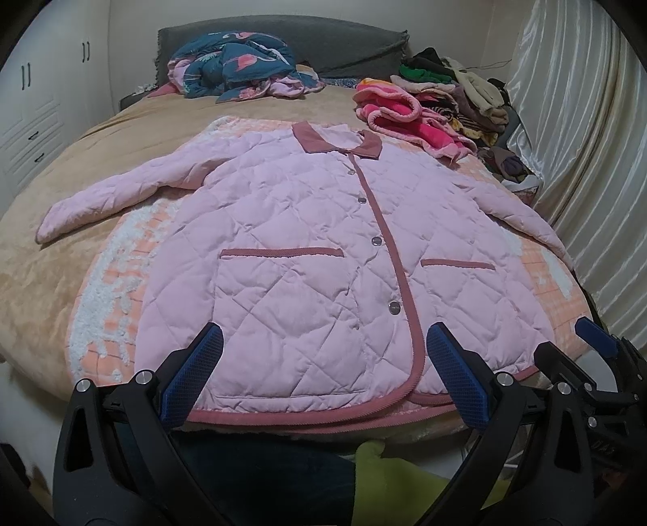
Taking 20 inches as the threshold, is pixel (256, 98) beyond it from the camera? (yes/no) Yes
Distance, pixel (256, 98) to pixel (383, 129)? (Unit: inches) 26.3 inches
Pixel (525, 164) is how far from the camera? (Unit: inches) 46.8 inches
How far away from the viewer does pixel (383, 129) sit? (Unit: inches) 30.7 inches
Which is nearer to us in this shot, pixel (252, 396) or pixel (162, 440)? Pixel (162, 440)
